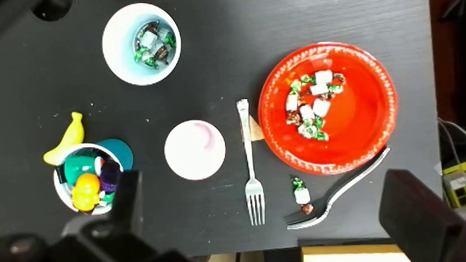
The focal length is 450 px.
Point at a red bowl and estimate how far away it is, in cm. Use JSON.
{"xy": [359, 117], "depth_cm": 62.9}
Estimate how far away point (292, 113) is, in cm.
63.8
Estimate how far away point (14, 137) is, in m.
0.721
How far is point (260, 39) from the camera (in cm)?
63.7
